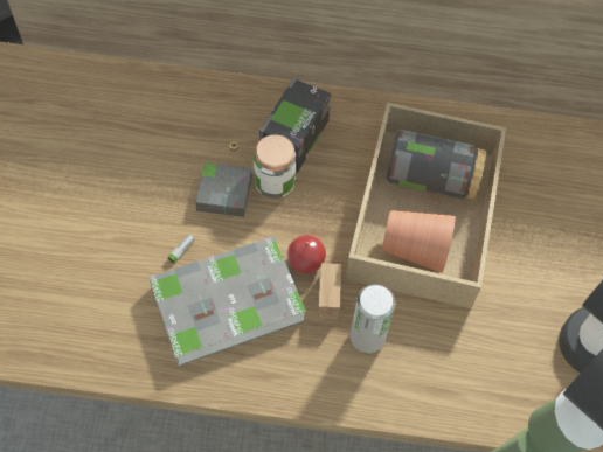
the jar near (436, 165) range from camera ... 4.5 feet.
Euclidean the book near (227, 300)–the cup near (420, 237) ... 1.0 feet.
measured distance the block near (330, 291) to the jar near (436, 165) ... 0.9 feet.
